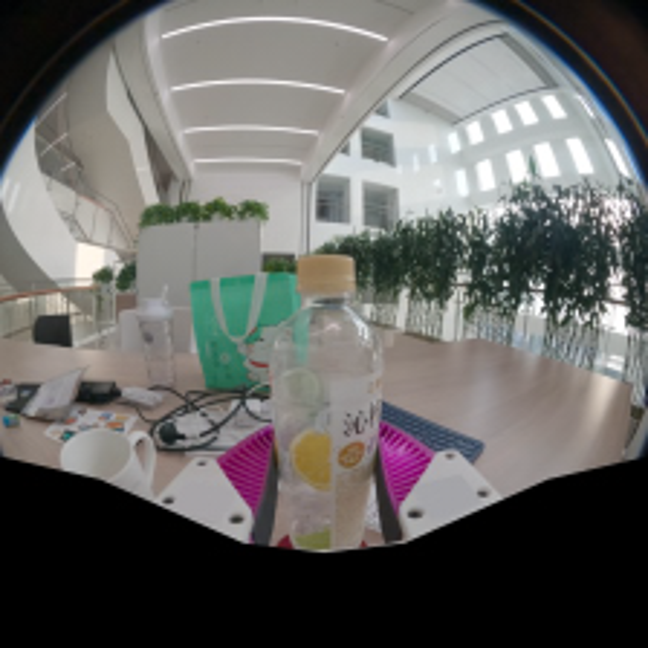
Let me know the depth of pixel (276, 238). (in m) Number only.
8.750
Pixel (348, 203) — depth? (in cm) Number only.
900.5
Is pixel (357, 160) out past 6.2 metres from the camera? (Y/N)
Y
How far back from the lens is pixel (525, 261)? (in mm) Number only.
1558
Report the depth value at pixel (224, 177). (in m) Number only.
7.976
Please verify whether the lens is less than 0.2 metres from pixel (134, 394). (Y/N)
N
